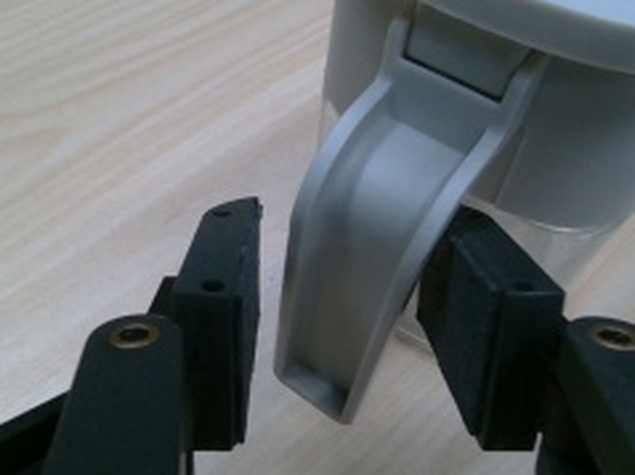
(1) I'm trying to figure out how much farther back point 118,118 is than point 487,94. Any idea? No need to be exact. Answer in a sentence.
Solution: Depth difference is 0.13 metres.
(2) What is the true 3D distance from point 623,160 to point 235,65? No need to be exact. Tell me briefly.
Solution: ~0.17 metres
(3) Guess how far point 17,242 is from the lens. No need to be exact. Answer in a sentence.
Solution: It's 0.18 metres away.
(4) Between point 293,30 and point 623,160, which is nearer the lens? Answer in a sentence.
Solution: Point 623,160 is nearer the lens.
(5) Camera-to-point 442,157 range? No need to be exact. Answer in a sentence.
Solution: The depth is 0.09 metres.
